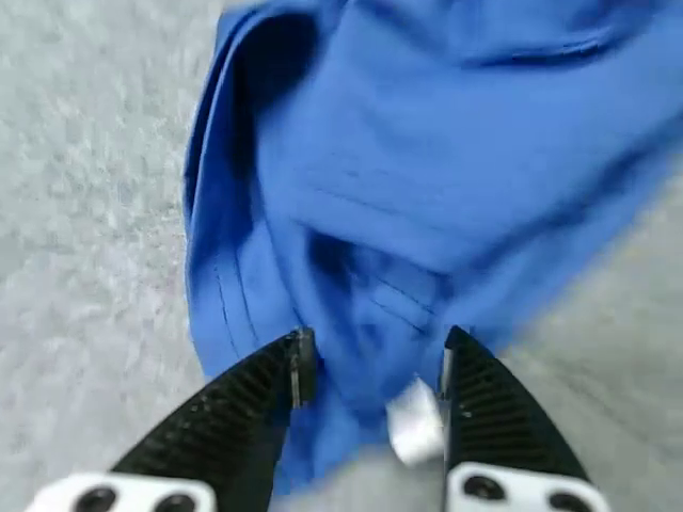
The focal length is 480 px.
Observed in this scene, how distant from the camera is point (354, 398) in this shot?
130mm

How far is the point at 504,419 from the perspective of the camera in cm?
9.4

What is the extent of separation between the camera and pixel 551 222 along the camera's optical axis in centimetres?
12.8

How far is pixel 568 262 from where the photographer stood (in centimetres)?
13.0

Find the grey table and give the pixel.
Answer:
[75,213]

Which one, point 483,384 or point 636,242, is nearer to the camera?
point 483,384

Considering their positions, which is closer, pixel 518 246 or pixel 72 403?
pixel 518 246

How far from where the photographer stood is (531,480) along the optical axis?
0.075 metres

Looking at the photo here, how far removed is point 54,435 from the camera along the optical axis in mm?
155

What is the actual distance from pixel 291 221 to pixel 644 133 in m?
0.095

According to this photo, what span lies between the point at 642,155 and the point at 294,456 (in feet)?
0.401

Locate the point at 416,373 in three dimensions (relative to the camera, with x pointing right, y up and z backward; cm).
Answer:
(2.3, -3.3, -12.9)

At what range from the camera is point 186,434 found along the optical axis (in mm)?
89

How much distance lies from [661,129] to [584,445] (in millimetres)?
85

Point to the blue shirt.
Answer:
[427, 160]

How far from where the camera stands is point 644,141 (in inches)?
4.94

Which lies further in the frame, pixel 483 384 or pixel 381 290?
pixel 381 290

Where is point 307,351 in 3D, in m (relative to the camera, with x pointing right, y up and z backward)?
(-0.005, -0.024, -0.119)

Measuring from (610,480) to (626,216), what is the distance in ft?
0.229
